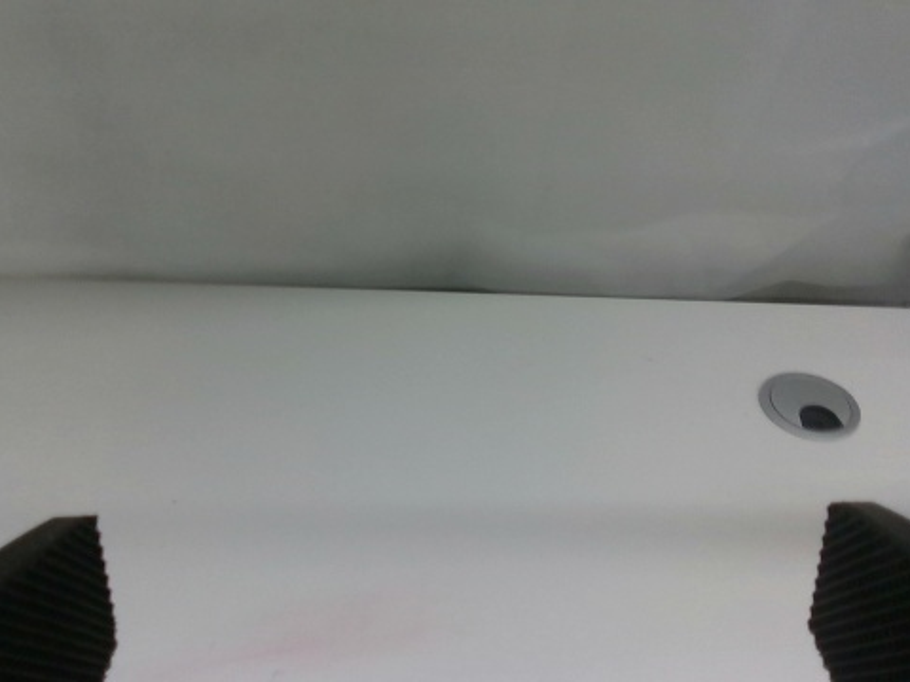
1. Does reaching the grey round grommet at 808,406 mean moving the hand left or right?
right
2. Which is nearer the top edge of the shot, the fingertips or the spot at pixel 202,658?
The fingertips.
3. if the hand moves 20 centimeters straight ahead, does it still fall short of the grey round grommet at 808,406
Yep.
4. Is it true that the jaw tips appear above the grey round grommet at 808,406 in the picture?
Nope.
